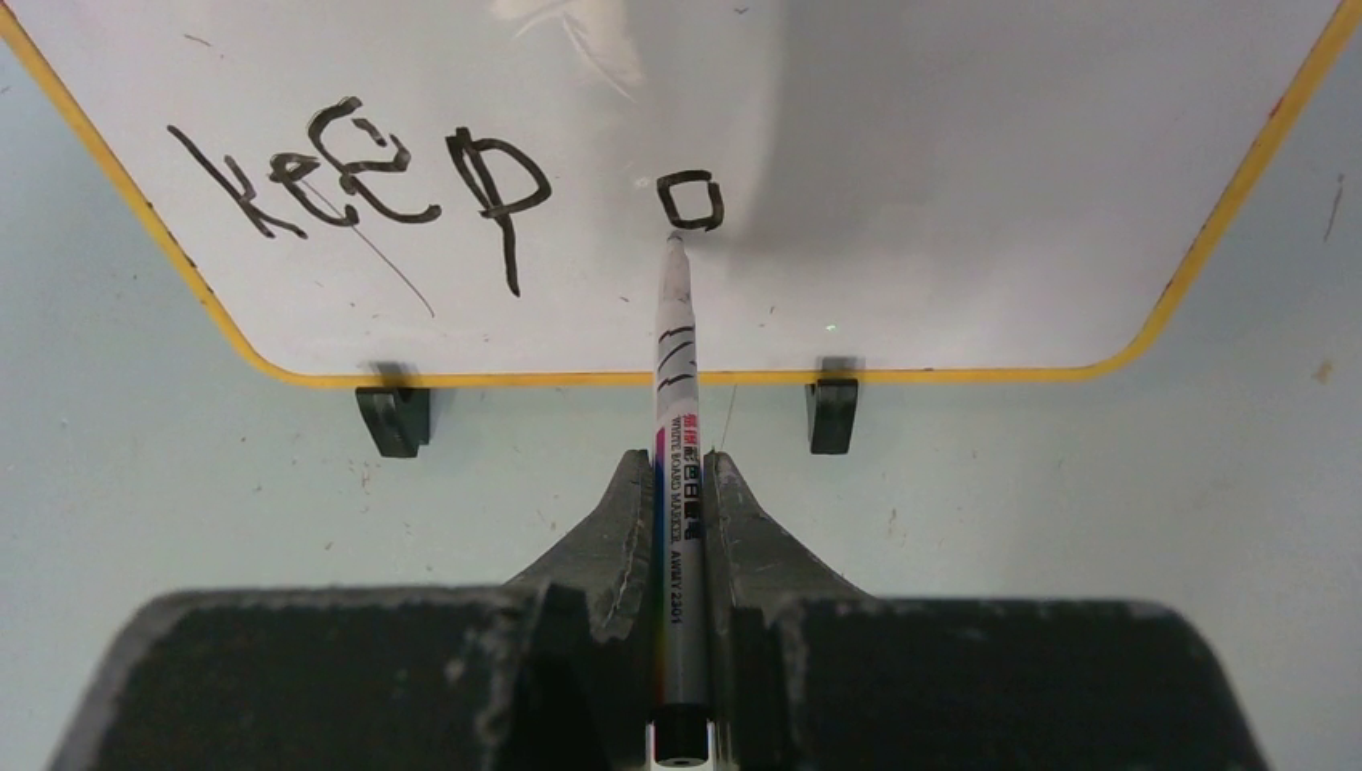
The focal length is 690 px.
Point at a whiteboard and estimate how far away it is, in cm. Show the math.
Pixel: (967, 156)
Edges: (127, 192), (1245, 192)
Apparent size = 1245 - 127 = 1118 px
True size ≈ 28.0 cm
Distance from the camera = focal length × true size / apparent size = 690 × 28.0 / 1118 = 17.3 cm
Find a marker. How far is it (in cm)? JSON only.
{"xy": [678, 530], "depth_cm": 10.2}
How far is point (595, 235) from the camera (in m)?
0.182
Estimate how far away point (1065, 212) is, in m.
0.168
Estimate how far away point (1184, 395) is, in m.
0.241
